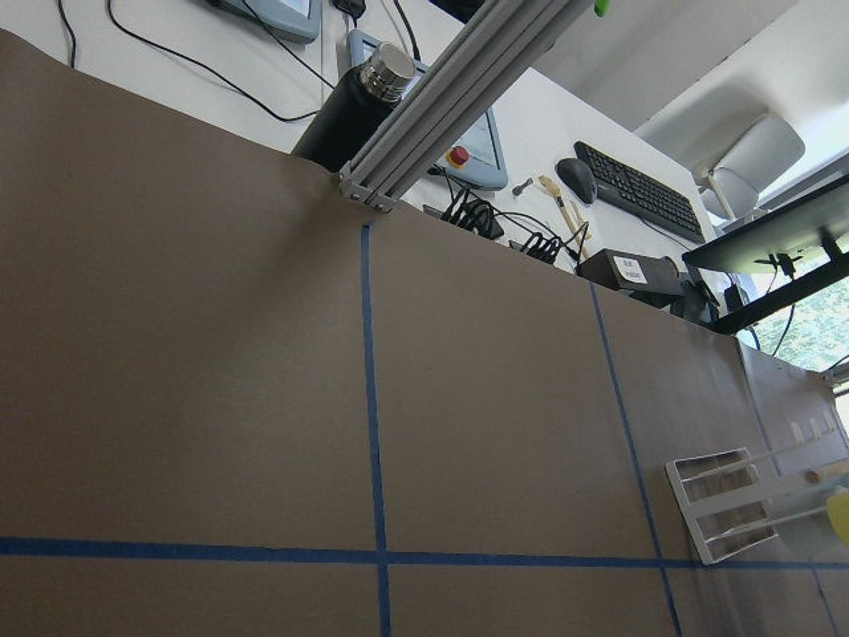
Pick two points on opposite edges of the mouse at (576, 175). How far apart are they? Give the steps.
Real span ~ 10.0 cm
Edges: (561, 160), (596, 195)
Apparent span = sqrt((596 - 561)**2 + (195 - 160)**2) = 49 px
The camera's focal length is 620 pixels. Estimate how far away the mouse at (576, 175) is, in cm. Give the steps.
Depth = focal length * real span / apparent span = 620 * 10.0 / 49 = 126.5 cm
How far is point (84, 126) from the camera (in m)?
0.518
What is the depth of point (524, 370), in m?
0.731
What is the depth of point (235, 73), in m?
0.811
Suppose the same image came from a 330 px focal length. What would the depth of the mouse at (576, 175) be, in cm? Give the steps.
Depth = focal length * real span / apparent span = 330 * 10.0 / 49 = 67.3 cm
